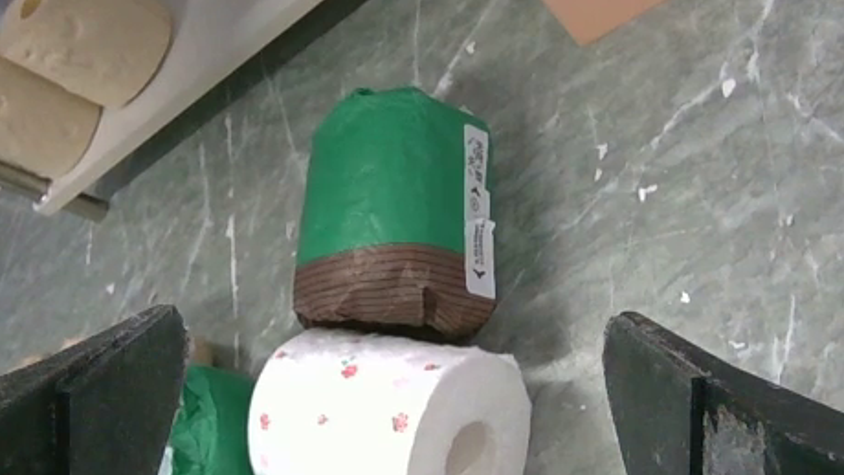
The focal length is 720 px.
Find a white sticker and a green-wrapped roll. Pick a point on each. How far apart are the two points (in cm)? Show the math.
White sticker: pixel (477, 233), depth ≈ 40.3 cm
Green-wrapped roll: pixel (397, 224), depth ≈ 38.4 cm
Difference in the image plane ≈ 4.5 cm
Depth difference = 40.3 − 38.4 = 1.9 cm
Straight-line distance = √(difference in the image plane² + depth difference²) = √(4.5² + 1.9²) = 4.9 cm
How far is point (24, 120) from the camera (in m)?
0.66
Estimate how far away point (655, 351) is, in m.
0.12
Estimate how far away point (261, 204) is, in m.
0.62
